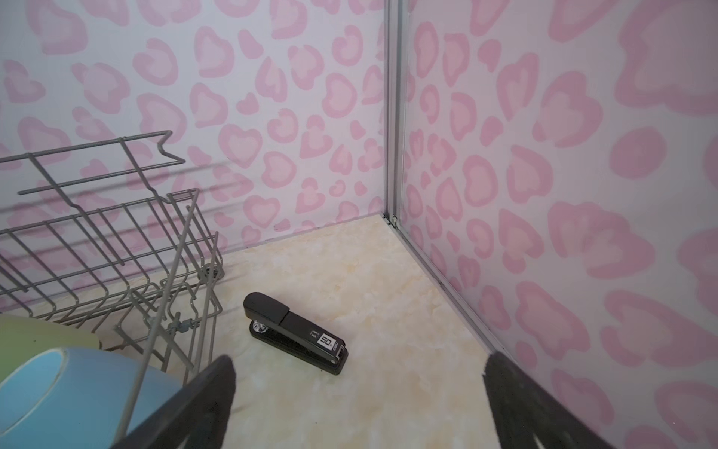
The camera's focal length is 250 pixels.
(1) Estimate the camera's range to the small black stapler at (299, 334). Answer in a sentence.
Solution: It's 311 mm away.
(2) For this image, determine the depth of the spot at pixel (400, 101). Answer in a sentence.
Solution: I'd say 487 mm.
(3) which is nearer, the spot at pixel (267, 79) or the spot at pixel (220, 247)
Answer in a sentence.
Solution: The spot at pixel (267, 79) is the nearer one.
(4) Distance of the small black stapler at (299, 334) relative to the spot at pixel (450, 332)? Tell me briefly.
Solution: About 204 mm apart.
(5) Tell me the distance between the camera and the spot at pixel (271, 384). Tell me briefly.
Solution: Roughly 309 mm from the viewpoint.
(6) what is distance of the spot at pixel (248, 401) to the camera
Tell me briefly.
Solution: Around 295 mm.
